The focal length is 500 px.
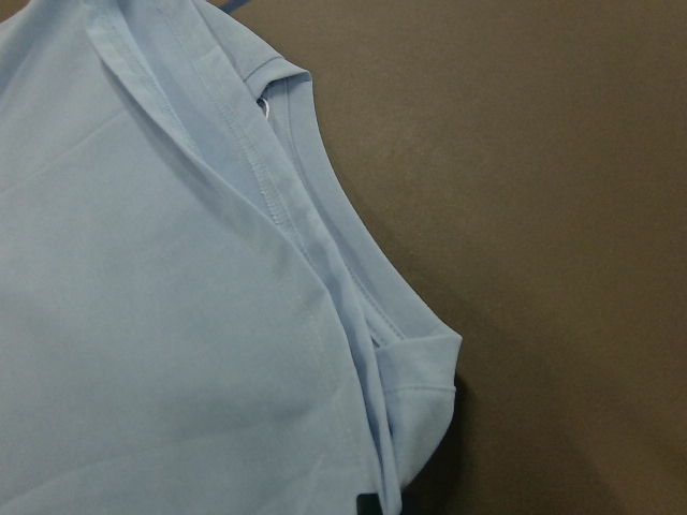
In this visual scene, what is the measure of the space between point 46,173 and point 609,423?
12.18 inches

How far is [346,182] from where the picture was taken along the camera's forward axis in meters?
0.24

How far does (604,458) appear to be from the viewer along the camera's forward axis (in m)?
0.17

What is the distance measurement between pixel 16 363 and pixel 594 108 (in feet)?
0.98

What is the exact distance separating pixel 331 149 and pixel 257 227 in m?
0.06

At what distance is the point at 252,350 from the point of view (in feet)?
0.71

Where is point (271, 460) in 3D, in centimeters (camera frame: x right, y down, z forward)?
(-2.9, 8.1, 19.6)

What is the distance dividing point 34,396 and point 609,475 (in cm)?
24.5

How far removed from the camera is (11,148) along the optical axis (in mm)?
303

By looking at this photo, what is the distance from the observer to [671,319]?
183 millimetres

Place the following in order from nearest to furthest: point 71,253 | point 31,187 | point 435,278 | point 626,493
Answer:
point 626,493, point 435,278, point 71,253, point 31,187

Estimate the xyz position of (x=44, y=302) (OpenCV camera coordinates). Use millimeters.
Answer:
(-153, 24, 253)

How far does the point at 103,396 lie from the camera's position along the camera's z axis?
0.23 metres

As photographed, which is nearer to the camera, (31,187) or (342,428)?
(342,428)

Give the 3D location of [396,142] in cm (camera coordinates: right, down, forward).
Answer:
(2.5, -5.6, 24.3)

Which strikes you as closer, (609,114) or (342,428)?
(342,428)

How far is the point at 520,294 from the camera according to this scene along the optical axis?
0.658 ft

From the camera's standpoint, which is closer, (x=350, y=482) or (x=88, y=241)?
(x=350, y=482)

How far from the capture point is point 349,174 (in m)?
0.24

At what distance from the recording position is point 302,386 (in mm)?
203

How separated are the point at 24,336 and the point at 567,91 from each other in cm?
28.9

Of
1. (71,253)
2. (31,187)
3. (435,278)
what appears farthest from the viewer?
(31,187)

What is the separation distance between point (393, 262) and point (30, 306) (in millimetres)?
187
